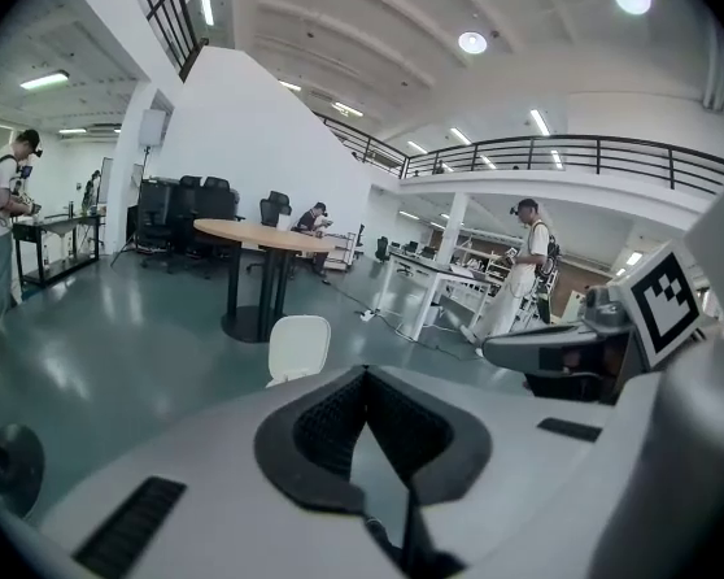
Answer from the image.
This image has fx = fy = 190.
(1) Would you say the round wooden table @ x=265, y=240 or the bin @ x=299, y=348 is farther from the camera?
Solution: round wooden table
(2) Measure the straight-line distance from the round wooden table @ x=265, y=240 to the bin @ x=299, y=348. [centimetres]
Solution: 55
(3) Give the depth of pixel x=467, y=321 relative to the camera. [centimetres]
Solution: 274
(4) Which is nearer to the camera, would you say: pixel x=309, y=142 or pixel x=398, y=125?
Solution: pixel x=309, y=142
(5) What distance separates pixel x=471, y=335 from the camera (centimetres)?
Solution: 213
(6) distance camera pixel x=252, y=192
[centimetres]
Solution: 243
